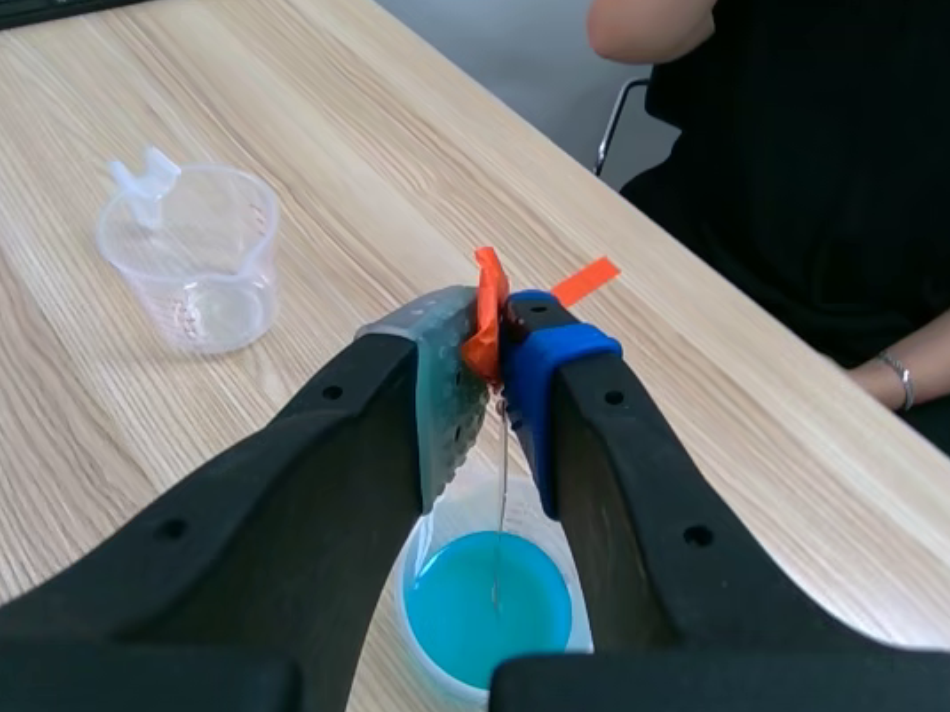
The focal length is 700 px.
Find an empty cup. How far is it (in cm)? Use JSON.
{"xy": [190, 253], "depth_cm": 45.0}
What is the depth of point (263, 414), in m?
0.414
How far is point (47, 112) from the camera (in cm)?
54.0
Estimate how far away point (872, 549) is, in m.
0.422
